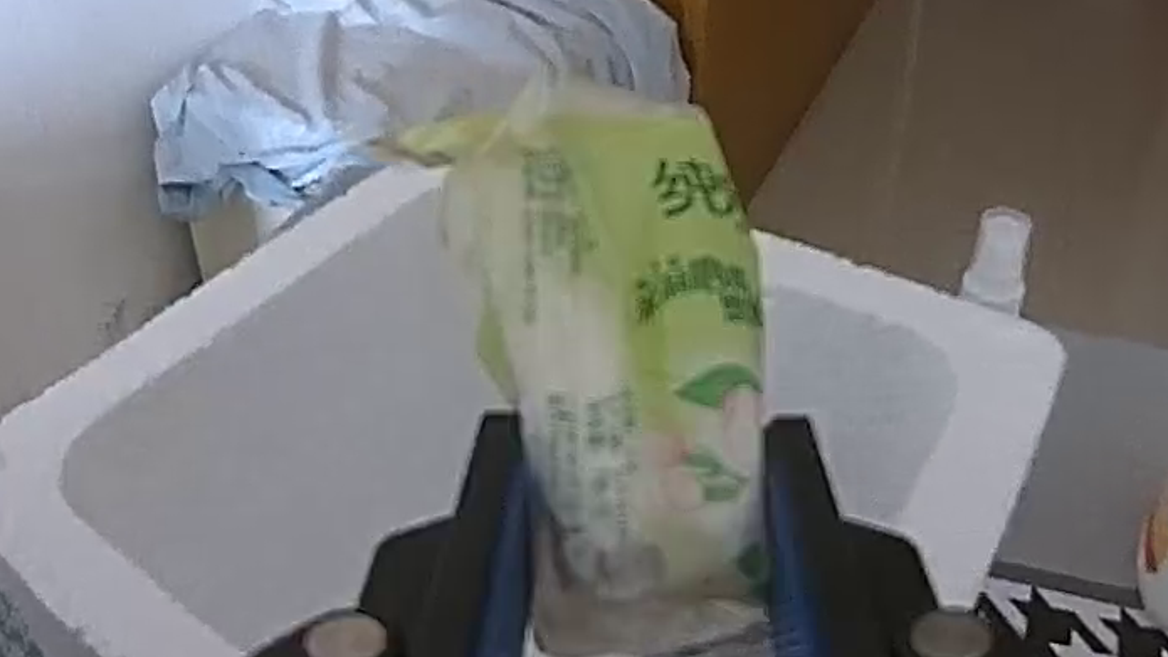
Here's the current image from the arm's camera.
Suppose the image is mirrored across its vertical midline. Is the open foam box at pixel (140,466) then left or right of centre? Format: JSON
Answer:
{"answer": "right"}
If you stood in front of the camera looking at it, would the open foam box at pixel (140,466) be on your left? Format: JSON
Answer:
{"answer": "no"}
